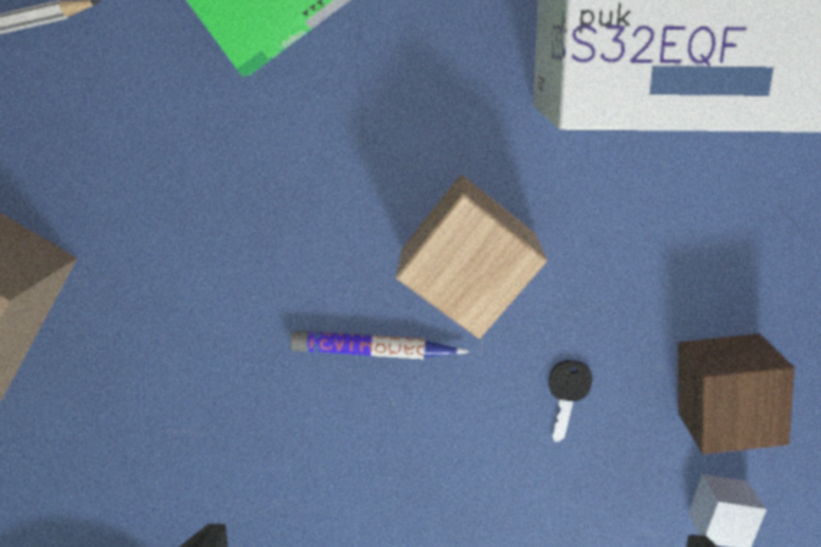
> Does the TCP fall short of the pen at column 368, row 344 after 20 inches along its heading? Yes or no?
No
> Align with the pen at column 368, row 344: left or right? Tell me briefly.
From what I can see, left.
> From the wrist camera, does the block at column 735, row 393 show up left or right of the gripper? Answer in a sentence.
It's right for the block at column 735, row 393.
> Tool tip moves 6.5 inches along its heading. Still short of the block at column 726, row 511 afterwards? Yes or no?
Yes
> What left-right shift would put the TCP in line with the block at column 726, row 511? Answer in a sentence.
That's 5.7 inches to the right.
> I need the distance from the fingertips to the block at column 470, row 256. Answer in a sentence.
The block at column 470, row 256 is 7.8 inches away.
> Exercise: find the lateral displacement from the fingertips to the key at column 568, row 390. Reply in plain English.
2.3 inches to the right to line up with the key at column 568, row 390.
